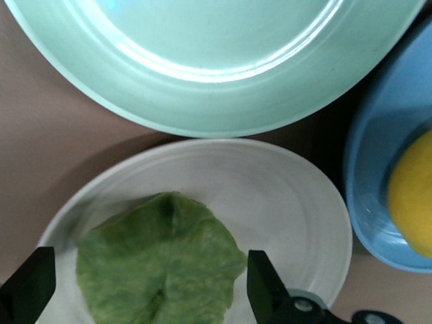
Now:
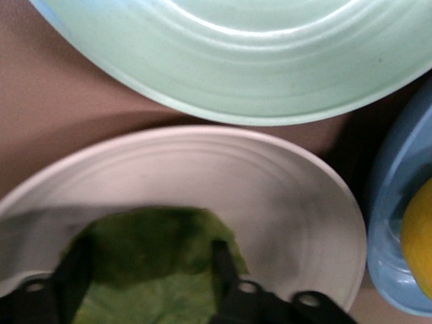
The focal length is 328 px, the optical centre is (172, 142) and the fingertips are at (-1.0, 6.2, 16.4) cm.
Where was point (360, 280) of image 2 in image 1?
[351, 247]
